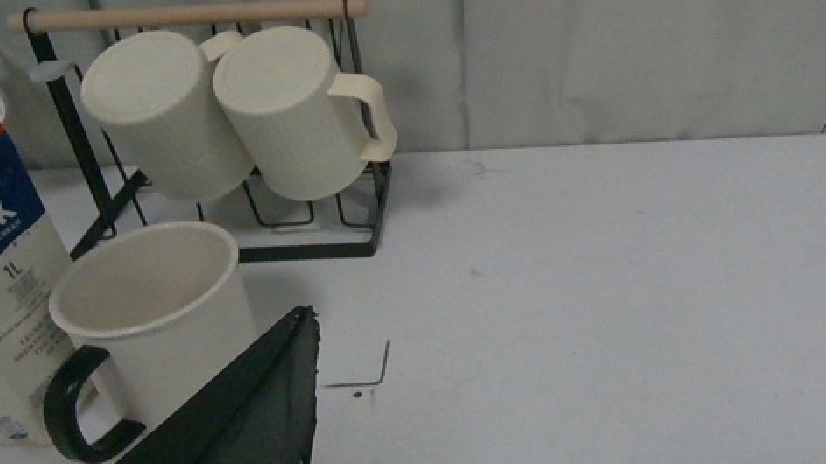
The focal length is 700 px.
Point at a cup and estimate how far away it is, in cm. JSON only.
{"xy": [149, 91], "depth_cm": 42.3}
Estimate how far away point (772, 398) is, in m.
0.406
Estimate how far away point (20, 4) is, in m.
0.535
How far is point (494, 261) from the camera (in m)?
0.517
